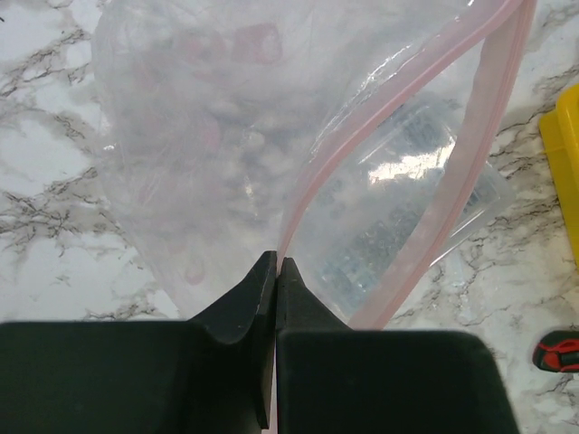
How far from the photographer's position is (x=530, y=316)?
369 mm

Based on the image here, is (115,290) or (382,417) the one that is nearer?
(382,417)

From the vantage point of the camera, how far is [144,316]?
388 millimetres

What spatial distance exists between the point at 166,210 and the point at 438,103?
308 millimetres

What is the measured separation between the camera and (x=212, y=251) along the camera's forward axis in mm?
383

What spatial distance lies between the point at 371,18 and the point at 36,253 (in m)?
0.447

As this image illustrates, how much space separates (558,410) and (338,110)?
1.285ft

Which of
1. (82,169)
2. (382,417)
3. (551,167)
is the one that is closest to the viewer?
(382,417)

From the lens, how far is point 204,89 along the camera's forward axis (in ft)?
1.246

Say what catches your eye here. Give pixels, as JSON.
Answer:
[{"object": "clear zip-top bag", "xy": [200, 154]}, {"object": "pink zipper", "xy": [398, 90]}]

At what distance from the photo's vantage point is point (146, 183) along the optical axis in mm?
385

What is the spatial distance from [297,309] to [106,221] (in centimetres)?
36.4

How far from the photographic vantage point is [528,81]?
1.196 feet

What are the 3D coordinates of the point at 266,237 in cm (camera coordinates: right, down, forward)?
(-2.7, 1.7, 38.0)

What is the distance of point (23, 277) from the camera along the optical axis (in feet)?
1.290

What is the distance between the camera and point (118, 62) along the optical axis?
38.3cm

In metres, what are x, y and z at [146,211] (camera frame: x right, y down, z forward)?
(-0.159, -0.011, 0.385)

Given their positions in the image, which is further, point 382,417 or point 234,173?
point 234,173
